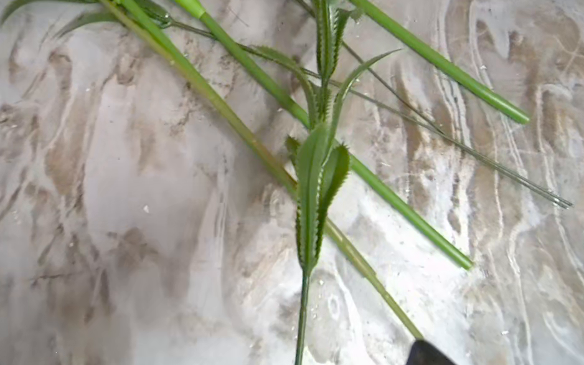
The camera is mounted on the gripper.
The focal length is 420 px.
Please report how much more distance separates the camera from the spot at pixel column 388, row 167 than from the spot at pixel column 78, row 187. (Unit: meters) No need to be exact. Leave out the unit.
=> 0.03
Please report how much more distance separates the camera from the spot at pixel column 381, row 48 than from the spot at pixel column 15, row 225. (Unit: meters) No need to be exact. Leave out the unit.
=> 0.05
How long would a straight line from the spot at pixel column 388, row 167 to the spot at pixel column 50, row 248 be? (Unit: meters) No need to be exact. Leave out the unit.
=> 0.16
